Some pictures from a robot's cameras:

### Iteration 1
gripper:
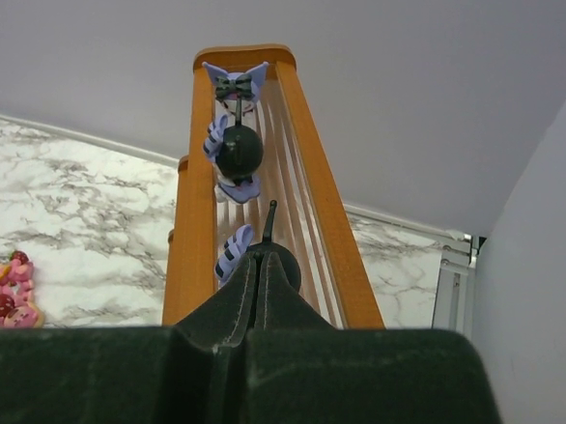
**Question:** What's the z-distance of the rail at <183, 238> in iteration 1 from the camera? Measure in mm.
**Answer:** 235

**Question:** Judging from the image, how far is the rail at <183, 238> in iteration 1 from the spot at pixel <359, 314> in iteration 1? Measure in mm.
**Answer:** 115


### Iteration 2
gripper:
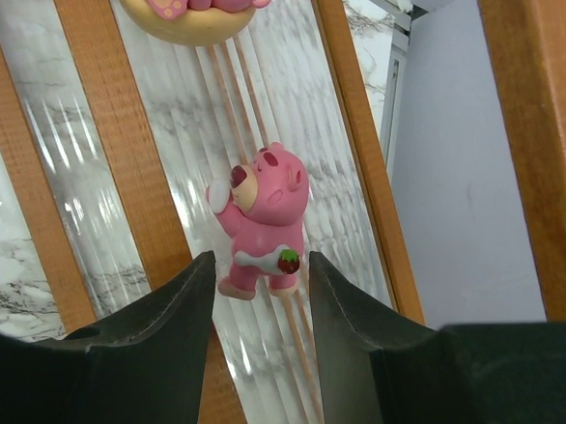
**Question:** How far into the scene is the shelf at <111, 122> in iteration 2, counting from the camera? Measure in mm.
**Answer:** 147

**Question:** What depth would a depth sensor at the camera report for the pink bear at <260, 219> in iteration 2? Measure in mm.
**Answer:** 149

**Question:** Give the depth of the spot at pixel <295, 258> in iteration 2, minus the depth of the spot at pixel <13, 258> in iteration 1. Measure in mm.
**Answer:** -388

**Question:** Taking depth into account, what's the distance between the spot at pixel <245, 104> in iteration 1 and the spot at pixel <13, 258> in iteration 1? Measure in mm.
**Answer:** 454

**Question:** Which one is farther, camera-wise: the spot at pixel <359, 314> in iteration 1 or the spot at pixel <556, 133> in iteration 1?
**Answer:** spot at pixel <556, 133> in iteration 1

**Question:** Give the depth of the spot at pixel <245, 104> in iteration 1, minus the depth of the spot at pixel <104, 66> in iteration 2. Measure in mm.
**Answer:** 165

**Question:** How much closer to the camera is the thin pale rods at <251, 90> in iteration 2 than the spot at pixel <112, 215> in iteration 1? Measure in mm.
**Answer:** 304

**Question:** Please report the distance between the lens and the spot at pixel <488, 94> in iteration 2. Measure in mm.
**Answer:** 420

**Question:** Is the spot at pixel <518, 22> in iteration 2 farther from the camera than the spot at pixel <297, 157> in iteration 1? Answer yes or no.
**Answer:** no

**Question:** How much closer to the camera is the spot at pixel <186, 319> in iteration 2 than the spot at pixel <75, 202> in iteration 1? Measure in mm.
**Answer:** 583

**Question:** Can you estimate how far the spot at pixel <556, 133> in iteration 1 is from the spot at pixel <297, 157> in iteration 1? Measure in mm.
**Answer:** 364

